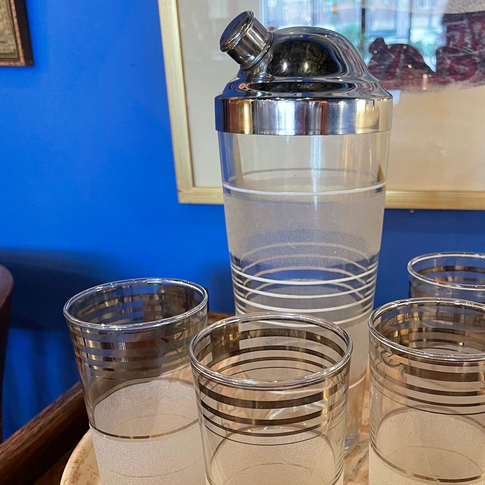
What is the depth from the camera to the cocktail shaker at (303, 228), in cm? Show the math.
Opposite edges: (380, 82), (346, 447)
True size parallel to the image plane ~ 29.1 cm
Size in pixels = sqrt((380 - 346)**2 + (447 - 82)**2) = 367 px
Focal length ~ 540 px
Distance = focal length * true size / size in pixels = 540 * 29.1 / 367 = 42.8 cm
